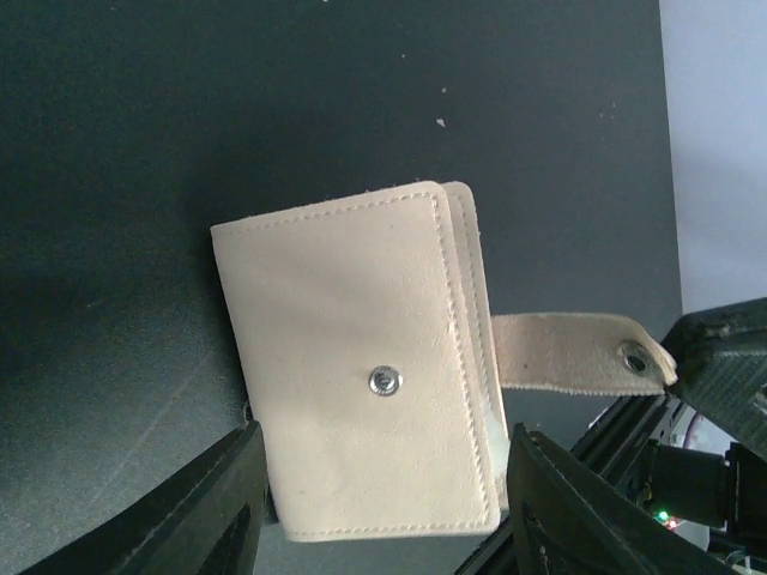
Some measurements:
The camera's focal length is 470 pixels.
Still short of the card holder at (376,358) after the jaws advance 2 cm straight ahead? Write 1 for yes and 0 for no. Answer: 1
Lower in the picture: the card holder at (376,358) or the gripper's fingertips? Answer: the gripper's fingertips
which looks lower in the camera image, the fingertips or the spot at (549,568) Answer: the spot at (549,568)
